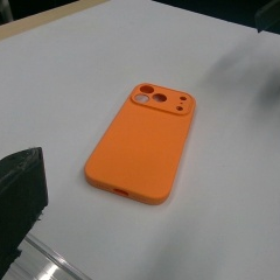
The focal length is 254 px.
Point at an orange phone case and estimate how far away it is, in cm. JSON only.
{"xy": [141, 142], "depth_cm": 23.7}
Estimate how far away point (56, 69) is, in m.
0.333
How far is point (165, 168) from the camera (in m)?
0.218
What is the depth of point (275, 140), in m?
0.276
